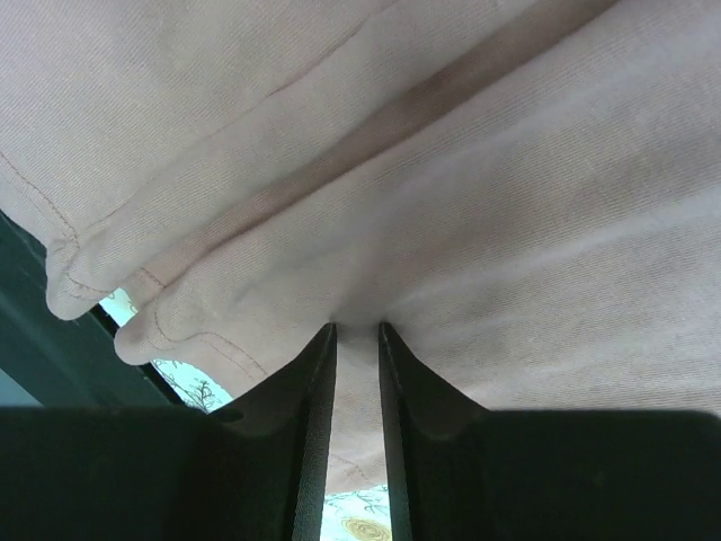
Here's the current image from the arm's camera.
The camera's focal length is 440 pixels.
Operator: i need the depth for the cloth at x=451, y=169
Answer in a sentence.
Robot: It's roughly 0.112 m from the lens.
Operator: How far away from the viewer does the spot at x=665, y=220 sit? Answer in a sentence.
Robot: It's roughly 0.105 m from the lens.
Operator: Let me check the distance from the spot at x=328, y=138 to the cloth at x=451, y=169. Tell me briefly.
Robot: 0.032 m
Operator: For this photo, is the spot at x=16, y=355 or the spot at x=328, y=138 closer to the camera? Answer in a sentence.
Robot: The spot at x=328, y=138 sits closer.
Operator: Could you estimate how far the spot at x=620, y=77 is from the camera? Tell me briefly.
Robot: Approximately 0.091 m.
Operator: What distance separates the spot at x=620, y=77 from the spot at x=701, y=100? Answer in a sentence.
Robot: That's roughly 0.016 m.
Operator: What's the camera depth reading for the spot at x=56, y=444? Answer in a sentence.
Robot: That's 0.032 m.
